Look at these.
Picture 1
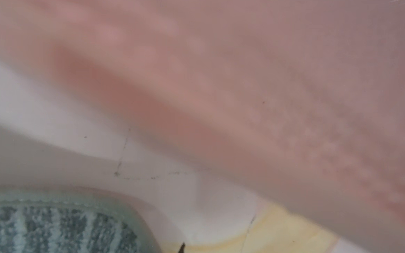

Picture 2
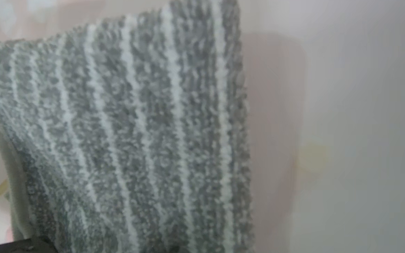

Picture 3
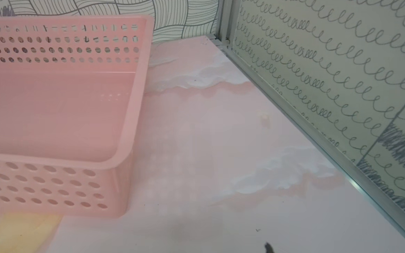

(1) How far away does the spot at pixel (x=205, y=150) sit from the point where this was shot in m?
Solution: ~0.286 m.
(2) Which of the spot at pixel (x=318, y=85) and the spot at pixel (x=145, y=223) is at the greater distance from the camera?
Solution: The spot at pixel (x=318, y=85).
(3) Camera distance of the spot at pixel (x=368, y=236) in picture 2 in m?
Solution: ~0.095 m.
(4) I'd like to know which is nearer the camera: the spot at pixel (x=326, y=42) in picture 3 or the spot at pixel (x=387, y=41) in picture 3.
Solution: The spot at pixel (x=387, y=41) in picture 3.
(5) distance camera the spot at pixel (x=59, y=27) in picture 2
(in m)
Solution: ~0.127 m.
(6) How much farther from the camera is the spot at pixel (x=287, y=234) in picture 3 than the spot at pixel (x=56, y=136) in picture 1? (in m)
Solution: 0.128 m.
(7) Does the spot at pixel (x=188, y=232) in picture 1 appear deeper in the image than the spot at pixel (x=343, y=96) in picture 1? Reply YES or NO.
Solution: NO.
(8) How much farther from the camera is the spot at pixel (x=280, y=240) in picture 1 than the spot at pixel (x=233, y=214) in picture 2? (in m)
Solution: 0.061 m.
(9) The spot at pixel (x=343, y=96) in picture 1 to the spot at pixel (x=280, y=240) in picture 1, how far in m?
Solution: ~0.093 m.
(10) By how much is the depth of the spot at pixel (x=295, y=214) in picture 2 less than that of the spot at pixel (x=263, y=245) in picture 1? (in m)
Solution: 0.055 m.
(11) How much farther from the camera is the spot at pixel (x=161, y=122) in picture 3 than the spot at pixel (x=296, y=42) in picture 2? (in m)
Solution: 0.215 m.
